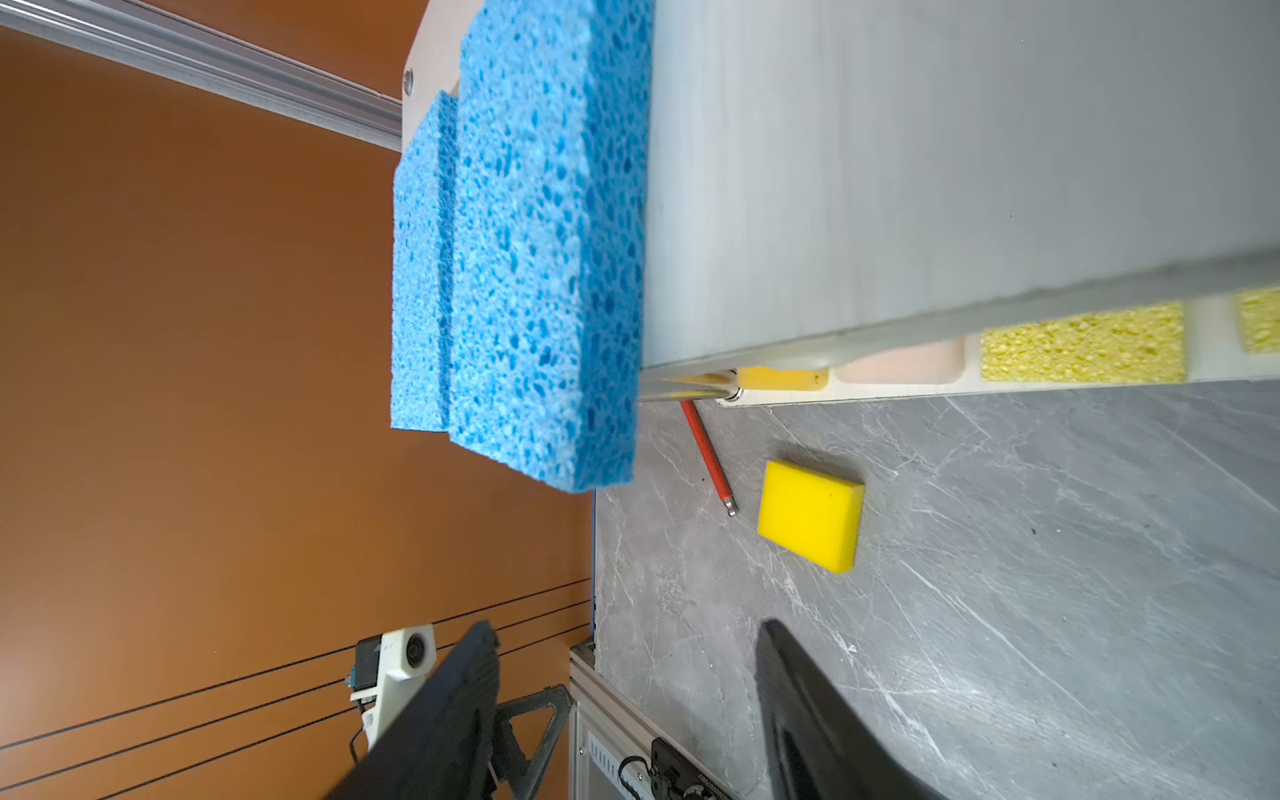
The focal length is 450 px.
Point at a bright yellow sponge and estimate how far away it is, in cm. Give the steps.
Position in the image: (811, 504)
Edges: (761, 502), (856, 531)
Size in pixels = sqrt((856 - 761)**2 + (531 - 502)**2) = 99 px
Physical size ~ 8.6 cm
Depth = focal length * physical size / size in pixels = 450 * 8.6 / 99 = 39.1 cm
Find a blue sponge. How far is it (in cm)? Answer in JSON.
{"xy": [429, 162], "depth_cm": 17.5}
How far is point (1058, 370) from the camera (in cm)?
23.9
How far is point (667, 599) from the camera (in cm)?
58.1
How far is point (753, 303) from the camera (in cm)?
7.4
